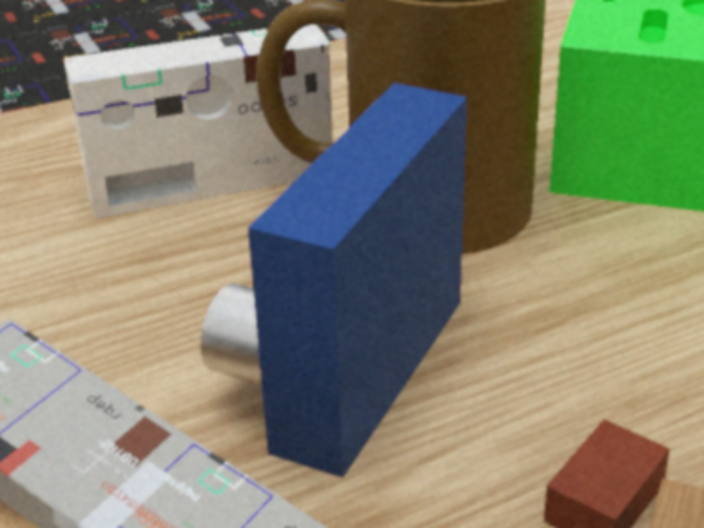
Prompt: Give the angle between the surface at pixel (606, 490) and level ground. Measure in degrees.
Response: 0

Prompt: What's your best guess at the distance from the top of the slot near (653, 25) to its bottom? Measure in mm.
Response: 9

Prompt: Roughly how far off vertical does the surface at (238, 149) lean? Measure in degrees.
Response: 0

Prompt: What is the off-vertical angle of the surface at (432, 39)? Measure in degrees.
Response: 0

